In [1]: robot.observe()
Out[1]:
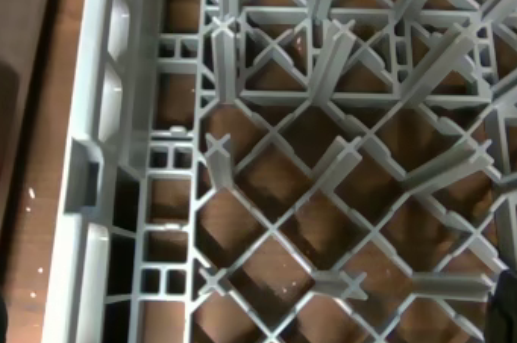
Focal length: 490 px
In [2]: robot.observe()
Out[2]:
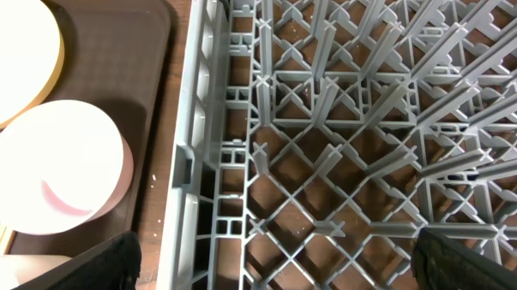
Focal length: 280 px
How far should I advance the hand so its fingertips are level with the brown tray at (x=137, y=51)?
Approximately 0.267 m
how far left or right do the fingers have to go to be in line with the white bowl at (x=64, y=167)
0.213 m to the left
